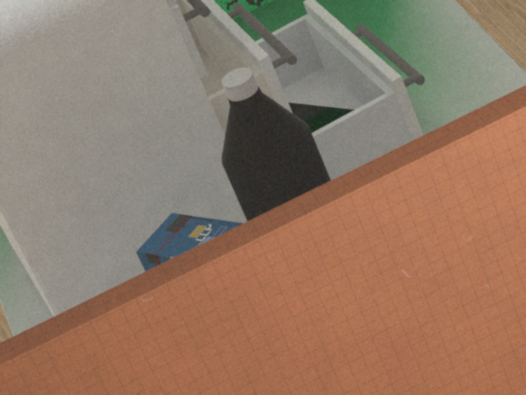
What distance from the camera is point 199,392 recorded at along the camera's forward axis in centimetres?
118.4

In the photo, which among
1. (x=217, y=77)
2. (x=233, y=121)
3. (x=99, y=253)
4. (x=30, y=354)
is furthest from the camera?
(x=217, y=77)

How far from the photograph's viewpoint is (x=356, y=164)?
221.8cm

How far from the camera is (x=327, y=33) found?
7.708ft

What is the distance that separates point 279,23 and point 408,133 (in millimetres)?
407

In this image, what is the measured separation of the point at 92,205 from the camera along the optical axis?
2.103m

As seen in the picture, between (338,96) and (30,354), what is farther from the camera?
(338,96)

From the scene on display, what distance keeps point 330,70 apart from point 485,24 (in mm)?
1667

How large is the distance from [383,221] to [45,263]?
3.249ft

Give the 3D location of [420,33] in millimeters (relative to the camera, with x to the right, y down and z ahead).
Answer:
(187, -195, 2440)

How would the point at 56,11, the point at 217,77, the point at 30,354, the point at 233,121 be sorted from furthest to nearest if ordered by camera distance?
1. the point at 217,77
2. the point at 56,11
3. the point at 233,121
4. the point at 30,354

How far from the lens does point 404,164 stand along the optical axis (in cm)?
115.5

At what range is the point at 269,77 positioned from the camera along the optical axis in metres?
2.130

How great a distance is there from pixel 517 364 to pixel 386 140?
98.9 cm

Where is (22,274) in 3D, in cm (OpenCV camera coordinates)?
(-27.1, 8.7, 231.8)

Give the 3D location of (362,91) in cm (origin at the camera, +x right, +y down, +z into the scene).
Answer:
(11.2, -11.8, 230.3)

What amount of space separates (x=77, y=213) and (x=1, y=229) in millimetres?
335

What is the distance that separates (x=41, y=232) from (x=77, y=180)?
0.215 ft

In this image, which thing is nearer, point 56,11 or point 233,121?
point 233,121

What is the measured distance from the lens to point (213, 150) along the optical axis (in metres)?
2.128

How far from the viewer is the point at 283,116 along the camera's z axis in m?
1.878

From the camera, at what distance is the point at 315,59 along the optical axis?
2.423 meters
